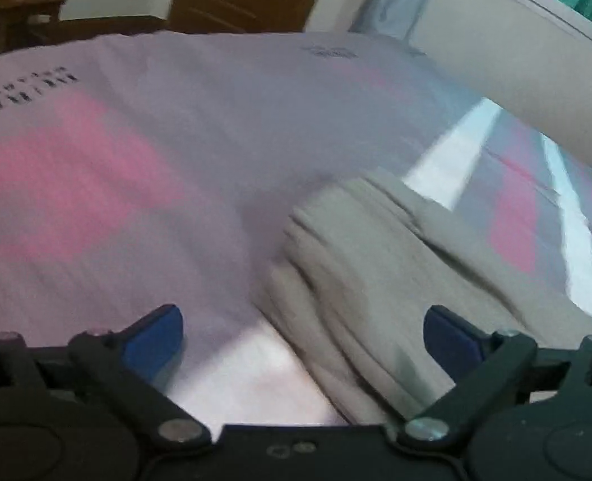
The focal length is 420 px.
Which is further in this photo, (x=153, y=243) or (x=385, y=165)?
(x=385, y=165)

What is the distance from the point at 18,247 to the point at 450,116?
645mm

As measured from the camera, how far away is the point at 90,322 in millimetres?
154

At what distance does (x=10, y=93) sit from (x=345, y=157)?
10.93 inches

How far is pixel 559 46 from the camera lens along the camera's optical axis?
1208 mm

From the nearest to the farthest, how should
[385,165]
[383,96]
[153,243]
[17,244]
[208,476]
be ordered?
[208,476]
[17,244]
[153,243]
[385,165]
[383,96]

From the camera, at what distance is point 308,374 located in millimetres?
179

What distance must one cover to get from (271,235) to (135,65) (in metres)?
0.212

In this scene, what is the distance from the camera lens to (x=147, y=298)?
17.5cm

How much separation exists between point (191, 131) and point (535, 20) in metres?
1.522

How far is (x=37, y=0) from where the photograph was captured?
1.028 m

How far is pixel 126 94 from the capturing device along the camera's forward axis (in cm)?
28.4

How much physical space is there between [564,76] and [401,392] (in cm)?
159.9

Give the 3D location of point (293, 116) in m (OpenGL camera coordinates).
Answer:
(-0.003, 0.116, -0.380)

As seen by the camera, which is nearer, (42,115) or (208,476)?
(208,476)

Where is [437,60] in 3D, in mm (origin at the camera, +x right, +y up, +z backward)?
(545, 687, -1433)

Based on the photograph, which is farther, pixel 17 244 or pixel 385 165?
pixel 385 165

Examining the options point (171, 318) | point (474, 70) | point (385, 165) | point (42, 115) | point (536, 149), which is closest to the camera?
point (171, 318)

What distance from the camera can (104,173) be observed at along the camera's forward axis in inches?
8.64

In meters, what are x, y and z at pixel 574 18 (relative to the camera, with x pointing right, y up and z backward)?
(1.052, 0.817, -1.144)

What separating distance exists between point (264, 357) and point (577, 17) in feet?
5.523

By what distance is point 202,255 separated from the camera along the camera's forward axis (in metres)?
0.208

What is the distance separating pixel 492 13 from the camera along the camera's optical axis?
126.5cm
